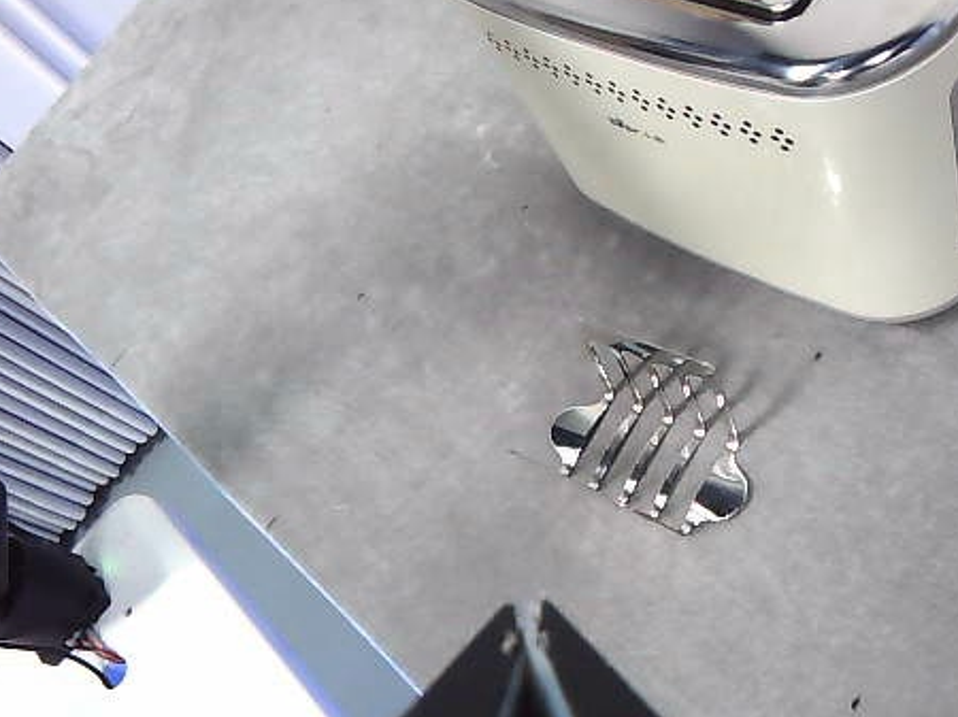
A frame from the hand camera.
how far is the rack seen at 650,432 off the gripper centerline, left or right?
=> Right: 6.3 cm
